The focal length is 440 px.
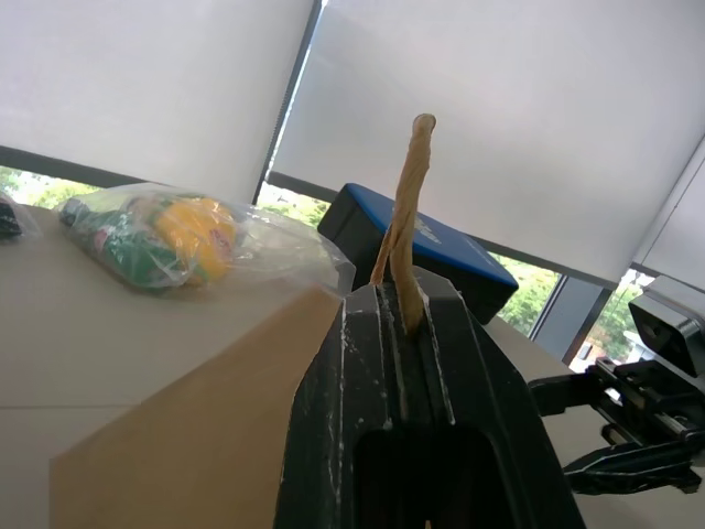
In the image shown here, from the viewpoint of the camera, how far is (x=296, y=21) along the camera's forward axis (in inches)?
28.36

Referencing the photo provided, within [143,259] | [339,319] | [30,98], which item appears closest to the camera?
[339,319]

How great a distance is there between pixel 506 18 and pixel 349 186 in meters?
0.472

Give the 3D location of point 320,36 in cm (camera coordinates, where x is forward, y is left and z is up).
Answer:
(75.3, 5.6, 40.0)

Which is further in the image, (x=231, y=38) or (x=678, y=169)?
(x=678, y=169)

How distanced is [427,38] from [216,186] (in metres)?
0.489

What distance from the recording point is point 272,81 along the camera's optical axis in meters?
0.756

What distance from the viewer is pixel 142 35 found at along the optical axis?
25.58 inches

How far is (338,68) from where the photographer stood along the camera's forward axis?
0.793 metres

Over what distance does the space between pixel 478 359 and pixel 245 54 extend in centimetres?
77.6

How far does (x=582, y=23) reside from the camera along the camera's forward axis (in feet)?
2.970

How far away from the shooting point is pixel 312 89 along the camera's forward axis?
79.2cm

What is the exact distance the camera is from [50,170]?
71.5 centimetres

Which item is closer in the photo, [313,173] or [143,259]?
[143,259]

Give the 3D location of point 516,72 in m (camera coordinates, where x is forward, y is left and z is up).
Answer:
(0.910, -0.344, 0.410)

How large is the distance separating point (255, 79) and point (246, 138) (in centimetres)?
10.2

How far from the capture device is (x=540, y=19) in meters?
0.878

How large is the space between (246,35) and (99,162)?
0.322 m

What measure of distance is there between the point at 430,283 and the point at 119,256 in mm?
471

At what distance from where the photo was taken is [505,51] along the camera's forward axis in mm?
885

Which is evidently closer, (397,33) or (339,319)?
(339,319)

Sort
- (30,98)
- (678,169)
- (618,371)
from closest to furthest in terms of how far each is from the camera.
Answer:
(618,371), (30,98), (678,169)

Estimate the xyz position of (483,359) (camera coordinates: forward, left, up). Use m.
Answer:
(0.064, -0.019, -0.014)
